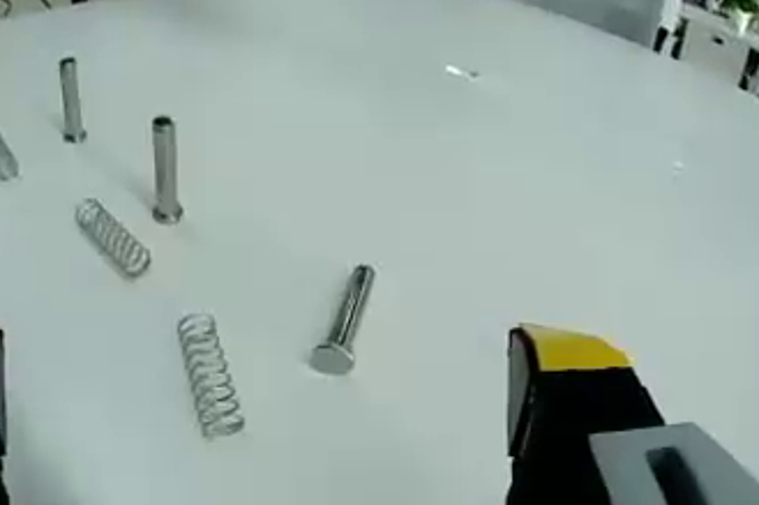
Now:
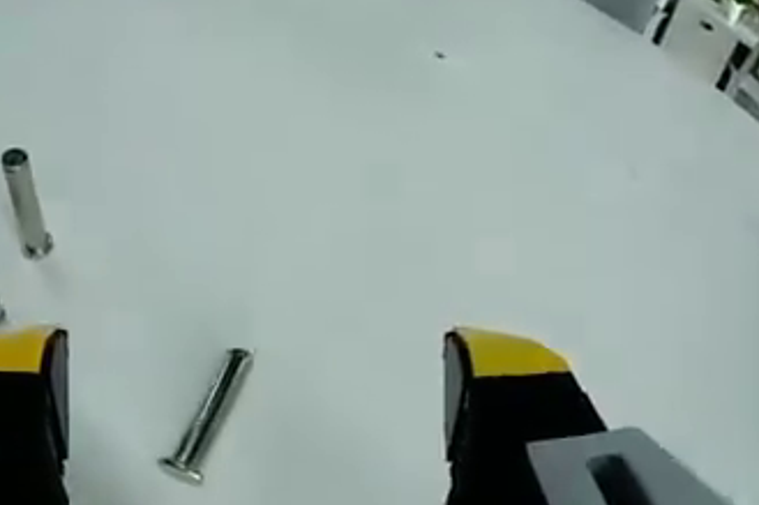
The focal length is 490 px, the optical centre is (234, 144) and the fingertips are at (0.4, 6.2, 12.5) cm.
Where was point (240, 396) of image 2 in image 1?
[368, 301]
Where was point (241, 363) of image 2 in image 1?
[366, 276]
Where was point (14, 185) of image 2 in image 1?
[160, 148]
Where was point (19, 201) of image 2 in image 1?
[161, 167]
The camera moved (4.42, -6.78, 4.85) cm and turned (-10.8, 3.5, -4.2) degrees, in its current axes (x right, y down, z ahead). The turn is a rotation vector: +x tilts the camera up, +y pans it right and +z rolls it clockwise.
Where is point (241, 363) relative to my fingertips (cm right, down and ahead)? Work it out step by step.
Match in image 1: (366, 276)
Lens distortion: large, but it has little effect on this depth
Corrected for the turn = (366, 276) rotated by (10.8, -3.5, 4.2) degrees = (324, 187)
Shift in y = 187 - 363 = -176 px
Pixels from centre = 187 - 144 = 43 px
Depth = (focal length * move down - pixels from centre * move ahead) / shift = (490 * (-6.78) - 43 * 4.85) / (-176) = (-3322.2 - 208.55) / (-176) = -3530.75 / (-176) = 20.1 cm
Right of the camera: about 0.3 cm
Down from the camera: about 9.7 cm
From the fingertips = (right, down, depth) - fingertips = (0.3, 9.7, 20.1) - (0.4, 6.2, 12.5) = (-0.1, 3.5, 7.6) cm
If I closed now, would that point be between the fingertips? no
